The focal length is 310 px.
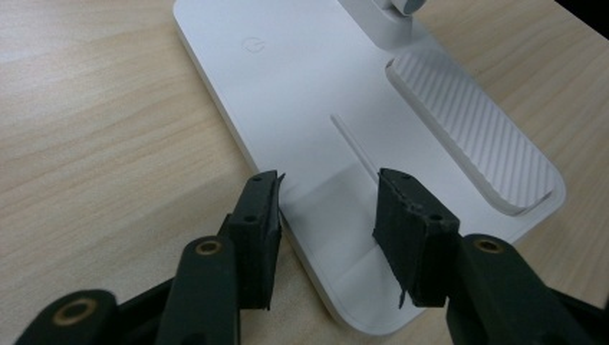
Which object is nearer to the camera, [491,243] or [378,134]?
[491,243]

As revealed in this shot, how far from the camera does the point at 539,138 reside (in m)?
0.18

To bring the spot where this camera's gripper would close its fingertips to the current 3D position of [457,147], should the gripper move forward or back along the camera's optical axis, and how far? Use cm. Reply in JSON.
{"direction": "forward", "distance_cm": 3.2}

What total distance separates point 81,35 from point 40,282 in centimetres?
11.1

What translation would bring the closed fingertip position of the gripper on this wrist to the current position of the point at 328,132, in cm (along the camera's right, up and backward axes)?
(0.1, 2.4, -2.7)

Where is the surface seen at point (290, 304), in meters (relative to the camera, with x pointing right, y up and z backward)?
(-0.004, -0.046, -0.108)

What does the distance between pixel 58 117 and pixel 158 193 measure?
5.1cm

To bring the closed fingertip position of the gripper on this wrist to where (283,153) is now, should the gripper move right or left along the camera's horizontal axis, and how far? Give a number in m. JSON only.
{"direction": "left", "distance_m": 0.019}

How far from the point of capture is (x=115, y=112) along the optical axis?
127 mm

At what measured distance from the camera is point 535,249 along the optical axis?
0.14 meters

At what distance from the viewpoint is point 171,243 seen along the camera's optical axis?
0.11 m

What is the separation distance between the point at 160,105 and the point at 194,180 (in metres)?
0.04

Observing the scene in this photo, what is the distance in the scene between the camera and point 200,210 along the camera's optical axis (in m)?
0.12

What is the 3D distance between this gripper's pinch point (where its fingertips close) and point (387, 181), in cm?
2.6

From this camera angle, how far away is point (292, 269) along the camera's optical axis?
4.47 inches

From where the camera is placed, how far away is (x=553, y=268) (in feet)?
0.46

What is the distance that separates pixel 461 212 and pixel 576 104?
0.529 feet

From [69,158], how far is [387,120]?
133 millimetres

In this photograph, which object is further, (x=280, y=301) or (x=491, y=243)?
(x=280, y=301)

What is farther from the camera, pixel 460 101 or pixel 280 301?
pixel 460 101

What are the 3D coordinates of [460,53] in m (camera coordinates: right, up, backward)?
(0.106, 0.079, -0.208)

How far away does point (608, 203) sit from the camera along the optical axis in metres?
0.17

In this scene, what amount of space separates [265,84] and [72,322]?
0.359ft

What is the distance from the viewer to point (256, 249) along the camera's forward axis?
7.0cm

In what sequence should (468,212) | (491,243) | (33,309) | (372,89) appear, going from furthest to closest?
(372,89), (468,212), (33,309), (491,243)

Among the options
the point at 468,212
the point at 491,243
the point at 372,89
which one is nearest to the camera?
the point at 491,243

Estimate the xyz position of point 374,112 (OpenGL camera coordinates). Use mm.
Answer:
(34, 28, -149)
